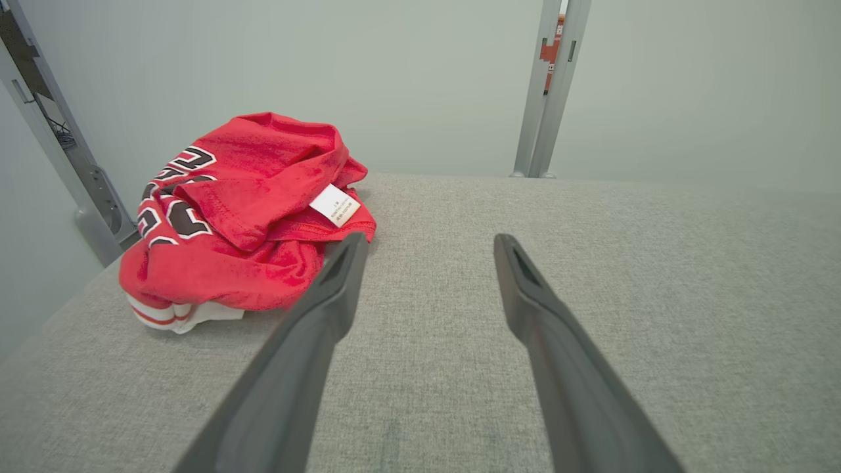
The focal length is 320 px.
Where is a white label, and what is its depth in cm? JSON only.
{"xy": [335, 205], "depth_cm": 25.5}
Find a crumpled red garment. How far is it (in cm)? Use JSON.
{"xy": [243, 216], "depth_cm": 23.4}
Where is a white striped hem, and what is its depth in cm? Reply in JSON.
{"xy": [171, 314], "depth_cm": 18.5}
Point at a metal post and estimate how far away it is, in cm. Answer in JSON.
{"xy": [554, 93], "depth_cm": 61.4}
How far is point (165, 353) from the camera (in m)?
0.190
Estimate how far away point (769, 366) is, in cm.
17.7
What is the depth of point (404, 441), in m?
0.151
